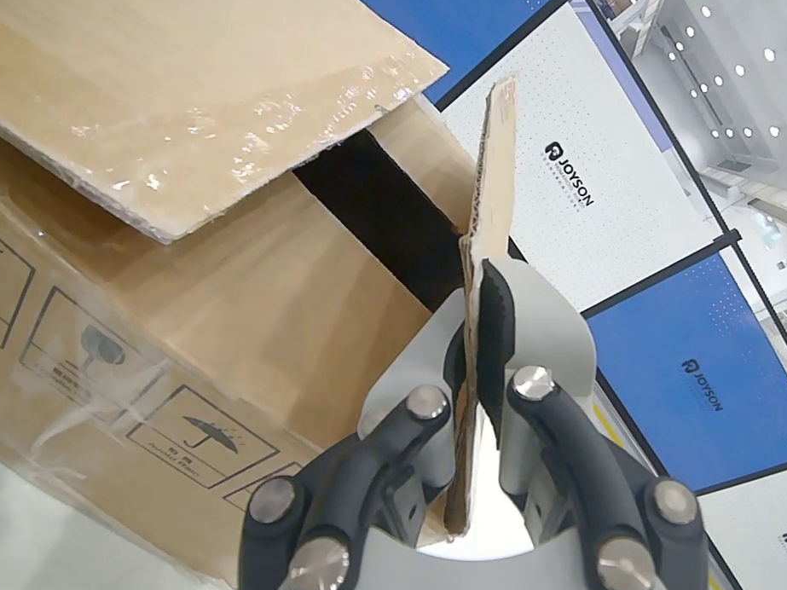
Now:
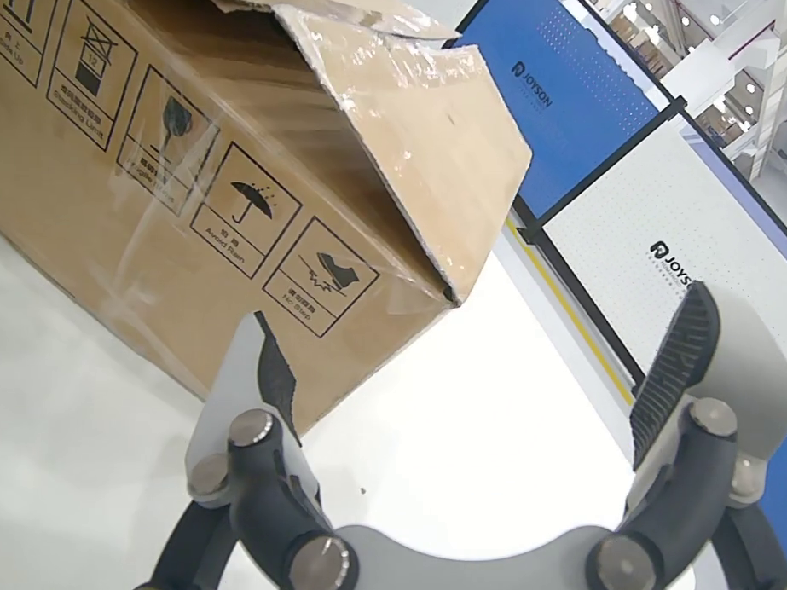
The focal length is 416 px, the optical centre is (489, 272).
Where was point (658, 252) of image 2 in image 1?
[553, 154]
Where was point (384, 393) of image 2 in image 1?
hidden
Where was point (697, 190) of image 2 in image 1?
[591, 82]
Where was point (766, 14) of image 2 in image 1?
out of view
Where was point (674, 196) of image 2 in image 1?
[568, 88]
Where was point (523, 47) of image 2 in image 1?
out of view
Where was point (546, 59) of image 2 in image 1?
out of view
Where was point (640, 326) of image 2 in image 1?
[531, 221]
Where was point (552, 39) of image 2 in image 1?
out of view
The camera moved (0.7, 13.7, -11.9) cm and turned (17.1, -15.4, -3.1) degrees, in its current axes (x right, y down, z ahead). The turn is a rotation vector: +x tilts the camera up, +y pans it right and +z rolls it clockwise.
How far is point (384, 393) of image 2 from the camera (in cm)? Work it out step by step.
Match in image 1: hidden, so can't triangulate
Depth by eye ≈ 32.8 cm
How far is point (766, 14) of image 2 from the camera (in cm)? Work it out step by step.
Match in image 1: out of view, so can't triangulate
Depth by eye ≈ 442.6 cm
